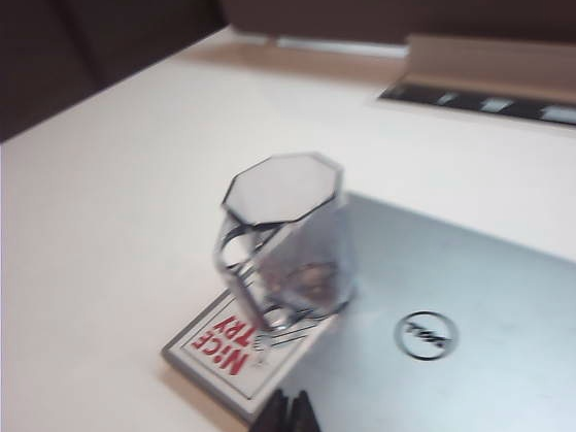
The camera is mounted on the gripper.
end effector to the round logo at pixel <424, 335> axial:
17.7 centimeters
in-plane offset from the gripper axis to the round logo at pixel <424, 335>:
right: 6.6 centimeters, down: 15.2 centimeters
